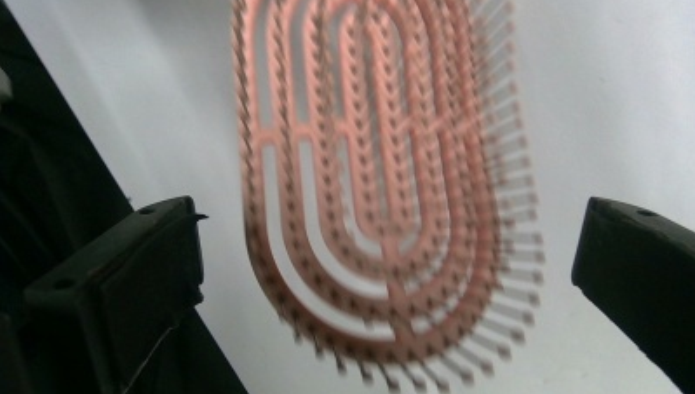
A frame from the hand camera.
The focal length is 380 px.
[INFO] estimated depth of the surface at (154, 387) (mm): 212
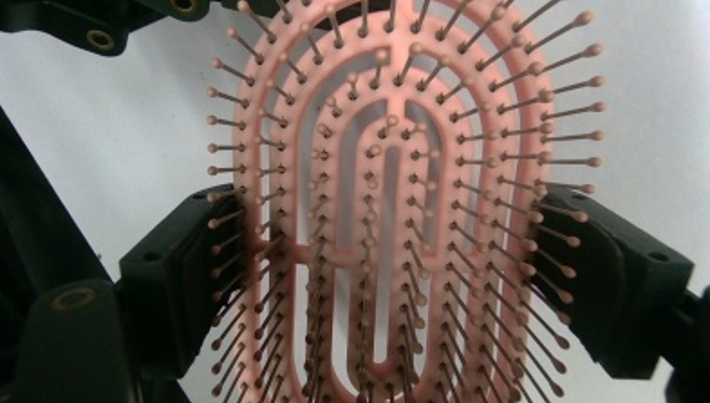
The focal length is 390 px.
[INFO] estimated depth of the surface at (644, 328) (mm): 64
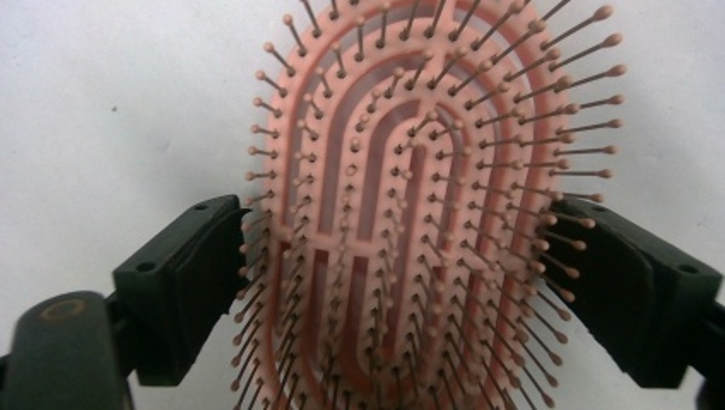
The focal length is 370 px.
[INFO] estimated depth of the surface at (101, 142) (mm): 97
